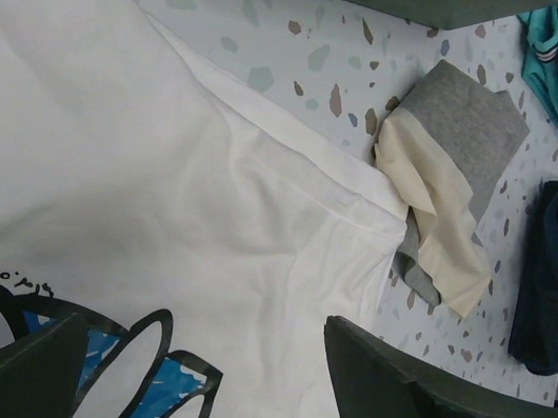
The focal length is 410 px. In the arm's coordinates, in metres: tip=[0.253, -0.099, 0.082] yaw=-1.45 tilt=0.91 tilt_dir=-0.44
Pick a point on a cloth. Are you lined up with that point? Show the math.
Cloth: pixel (79, 167)
Spot straight below the gripper: (131, 291)
Gap right in the picture ≈ -0.024 m
Gap up in the picture ≈ 0.058 m
Picture right, in the arm's axes = (cos(yaw), sin(yaw)) = (cos(-1.45), sin(-1.45)) = (0.121, -0.993)
Picture up, in the arm's axes = (-sin(yaw), cos(yaw)) = (0.993, 0.121)
Move = gap right × picture right + gap up × picture up = -0.024 × (0.121, -0.993) + 0.058 × (0.993, 0.121) = (0.055, 0.031) m
New position = tip + move = (0.253, -0.099) + (0.055, 0.031) = (0.308, -0.068) m
Distance to move = √(0.055² + 0.031²) = 0.063 m
Lined up (within 0.02 m)? 0.063 ≥ 0.02, so no
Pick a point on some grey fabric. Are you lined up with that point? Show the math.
Grey fabric: pixel (477, 124)
Spot straight below the gripper: (131, 291)
Gap right in the picture ≈ 0.244 m
Gap up in the picture ≈ 0.103 m
Picture right, in the arm's axes = (cos(yaw), sin(yaw)) = (cos(-1.45), sin(-1.45)) = (0.121, -0.993)
Picture up, in the arm's axes = (-sin(yaw), cos(yaw)) = (0.993, 0.121)
Move = gap right × picture right + gap up × picture up = 0.244 × (0.121, -0.993) + 0.103 × (0.993, 0.121) = (0.132, -0.230) m
New position = tip + move = (0.253, -0.099) + (0.132, -0.230) = (0.385, -0.329) m
Distance to move = √(0.132² + (-0.230)²) = 0.265 m
Lined up (within 0.02 m)? 0.265 ≥ 0.02, so no
